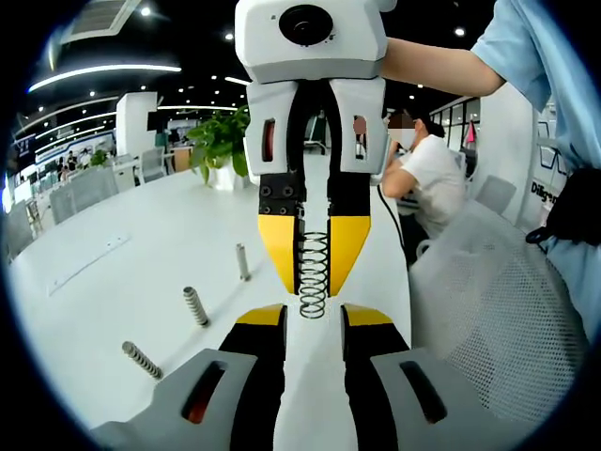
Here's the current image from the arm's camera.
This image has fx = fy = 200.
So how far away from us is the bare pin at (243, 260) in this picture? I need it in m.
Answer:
The camera is 0.257 metres from the bare pin at (243, 260).
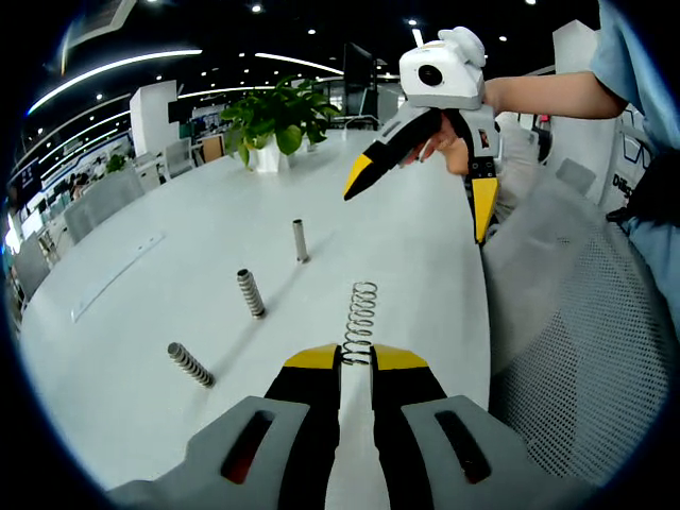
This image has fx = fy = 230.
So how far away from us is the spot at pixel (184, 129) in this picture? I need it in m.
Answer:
The camera is 2.559 metres from the spot at pixel (184, 129).
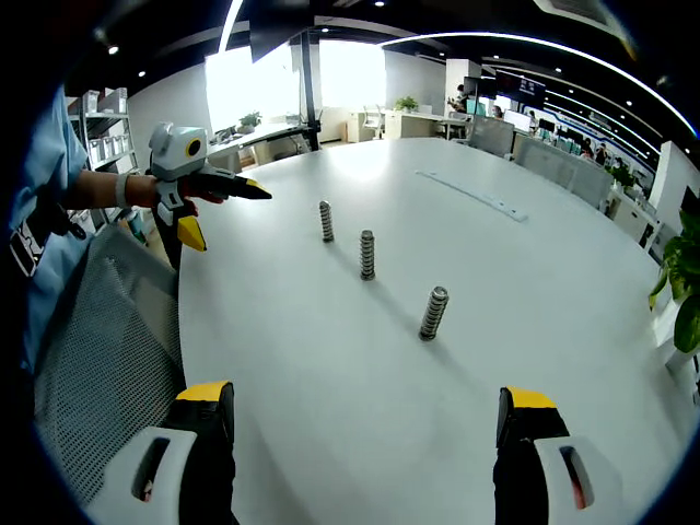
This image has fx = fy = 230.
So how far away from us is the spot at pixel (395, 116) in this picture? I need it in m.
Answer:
The camera is 3.048 metres from the spot at pixel (395, 116).
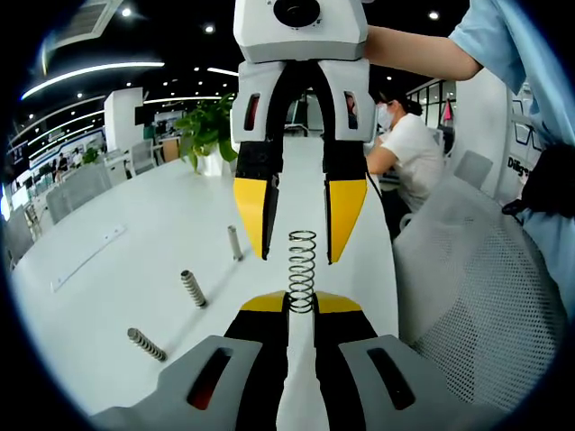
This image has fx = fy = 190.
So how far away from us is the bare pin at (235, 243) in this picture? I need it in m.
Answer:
The camera is 0.268 metres from the bare pin at (235, 243).
